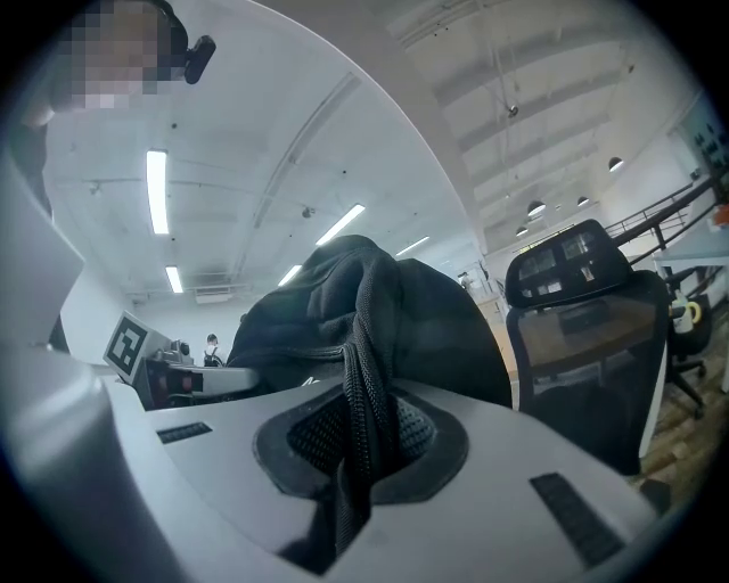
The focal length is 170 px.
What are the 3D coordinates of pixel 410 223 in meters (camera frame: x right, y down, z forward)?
(1.467, -2.199, 5.294)

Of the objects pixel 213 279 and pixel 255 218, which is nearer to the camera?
pixel 255 218

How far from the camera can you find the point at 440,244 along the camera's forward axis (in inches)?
218.75

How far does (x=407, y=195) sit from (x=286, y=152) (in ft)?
9.770

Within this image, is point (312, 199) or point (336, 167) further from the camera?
point (312, 199)

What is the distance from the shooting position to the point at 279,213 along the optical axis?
3.062 meters

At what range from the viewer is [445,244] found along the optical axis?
5.463 m

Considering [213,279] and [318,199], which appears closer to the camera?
[318,199]

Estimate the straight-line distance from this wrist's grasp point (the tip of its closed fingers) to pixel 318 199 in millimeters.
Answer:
3695

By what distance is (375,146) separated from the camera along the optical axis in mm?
2318

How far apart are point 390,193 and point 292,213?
2.198 meters

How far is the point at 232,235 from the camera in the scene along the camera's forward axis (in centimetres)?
289.1

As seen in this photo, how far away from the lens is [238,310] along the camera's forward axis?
14.453 feet

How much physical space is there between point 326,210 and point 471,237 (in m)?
4.536

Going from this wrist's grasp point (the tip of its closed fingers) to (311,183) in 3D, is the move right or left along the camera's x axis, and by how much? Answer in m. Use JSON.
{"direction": "left", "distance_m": 0.947}

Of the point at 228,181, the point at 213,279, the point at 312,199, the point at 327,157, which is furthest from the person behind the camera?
the point at 213,279

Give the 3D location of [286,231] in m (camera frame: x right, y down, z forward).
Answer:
(-1.824, -1.386, 3.682)

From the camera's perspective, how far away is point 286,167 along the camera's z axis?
6.549 feet

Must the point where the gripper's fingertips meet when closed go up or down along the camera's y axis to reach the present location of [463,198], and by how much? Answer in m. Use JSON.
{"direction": "up", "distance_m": 1.235}

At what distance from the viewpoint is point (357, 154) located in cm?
239.3

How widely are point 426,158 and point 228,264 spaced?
513.0cm

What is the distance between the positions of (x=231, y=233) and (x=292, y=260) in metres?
2.184

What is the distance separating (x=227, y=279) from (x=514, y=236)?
32.747 ft

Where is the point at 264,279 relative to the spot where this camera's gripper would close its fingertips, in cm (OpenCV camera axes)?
(-306.5, -41.9, 474.0)

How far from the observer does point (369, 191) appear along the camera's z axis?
339.9 cm

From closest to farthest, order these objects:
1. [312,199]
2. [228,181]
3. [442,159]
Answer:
[442,159]
[228,181]
[312,199]

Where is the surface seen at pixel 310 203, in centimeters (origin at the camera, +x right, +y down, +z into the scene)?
(-110.0, -177.1, 315.8)
